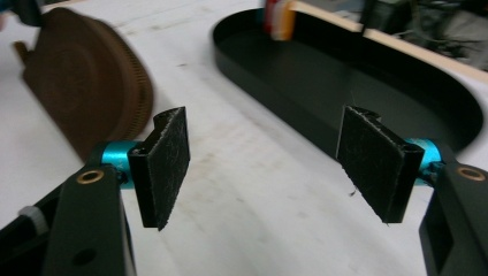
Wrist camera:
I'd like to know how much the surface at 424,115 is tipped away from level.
3°
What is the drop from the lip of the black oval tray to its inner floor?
2.8 cm
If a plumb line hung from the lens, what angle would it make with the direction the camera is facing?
43°
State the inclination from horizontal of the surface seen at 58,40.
54°
